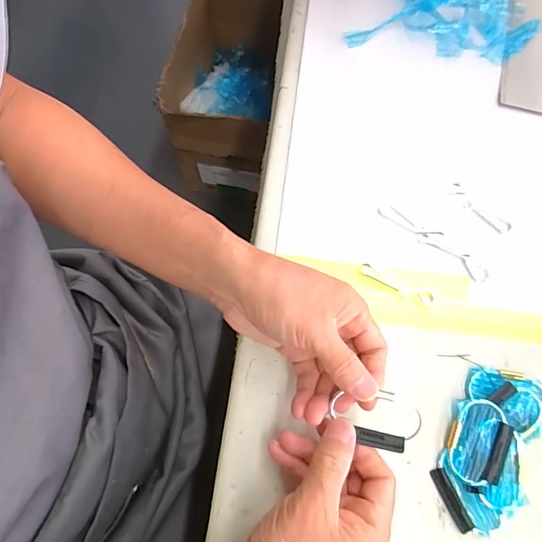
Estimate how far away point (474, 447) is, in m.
0.302
